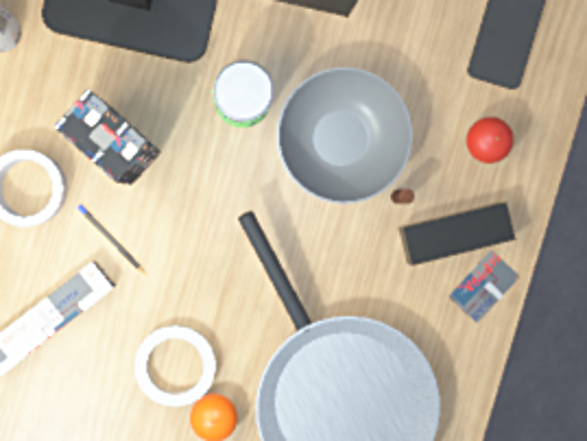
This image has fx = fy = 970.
Query: Compare the surface at (378, 171) with the surface at (546, 287): which one is closer to the camera?
Result: The surface at (378, 171)
Query: Compute the depth of the bowl at (343, 136) in camera coordinates.
Result: 1.29 meters
Query: Can you measure the bowl at (343, 136) to the surface at (546, 287)?
Result: 0.95 meters
Query: How far apart, point to point, are the surface at (474, 295) and the surface at (197, 389)?
Result: 0.39 meters
